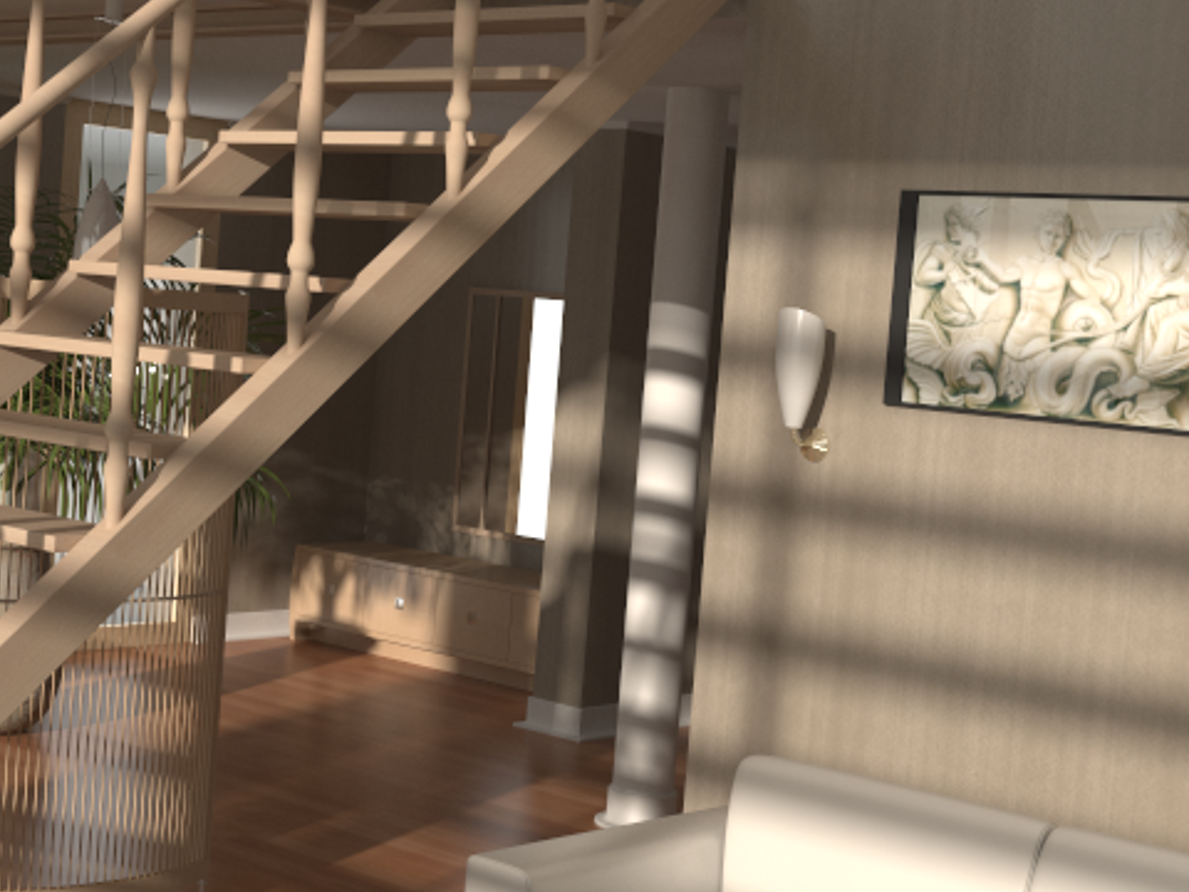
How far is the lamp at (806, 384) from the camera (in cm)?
507.8
